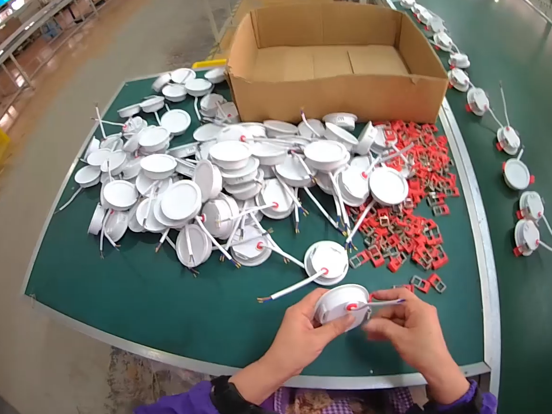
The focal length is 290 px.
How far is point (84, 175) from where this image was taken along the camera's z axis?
0.590 m

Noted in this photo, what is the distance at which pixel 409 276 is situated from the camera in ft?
1.453

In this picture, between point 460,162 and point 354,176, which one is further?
point 460,162

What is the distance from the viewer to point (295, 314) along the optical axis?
1.062ft

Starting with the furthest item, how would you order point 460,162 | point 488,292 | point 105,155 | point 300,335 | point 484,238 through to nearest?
point 105,155 > point 460,162 > point 484,238 > point 488,292 > point 300,335

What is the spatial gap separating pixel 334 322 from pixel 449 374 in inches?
6.37

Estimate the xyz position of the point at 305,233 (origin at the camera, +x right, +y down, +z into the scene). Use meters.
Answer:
(0.051, 0.046, 0.505)

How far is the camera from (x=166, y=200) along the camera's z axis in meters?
0.465

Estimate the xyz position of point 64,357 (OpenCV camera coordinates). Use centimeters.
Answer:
(-111.9, 86.4, 111.8)

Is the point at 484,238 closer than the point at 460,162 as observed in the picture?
Yes

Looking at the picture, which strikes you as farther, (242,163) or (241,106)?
(241,106)

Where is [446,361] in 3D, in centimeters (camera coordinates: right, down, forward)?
(19.7, 18.3, 26.0)

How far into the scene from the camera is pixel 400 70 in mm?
691

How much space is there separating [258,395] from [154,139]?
51.2cm

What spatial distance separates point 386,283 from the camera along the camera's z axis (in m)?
0.441

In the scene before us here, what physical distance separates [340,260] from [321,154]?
0.181m

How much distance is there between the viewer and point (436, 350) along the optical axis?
0.268 metres

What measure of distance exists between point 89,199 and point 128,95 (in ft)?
1.289

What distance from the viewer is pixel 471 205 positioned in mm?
492

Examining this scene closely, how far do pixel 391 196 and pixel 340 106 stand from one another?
0.715 feet

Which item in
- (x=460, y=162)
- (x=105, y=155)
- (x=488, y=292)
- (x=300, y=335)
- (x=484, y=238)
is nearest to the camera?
(x=300, y=335)

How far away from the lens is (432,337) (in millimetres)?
276

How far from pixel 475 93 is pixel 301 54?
50.6 cm
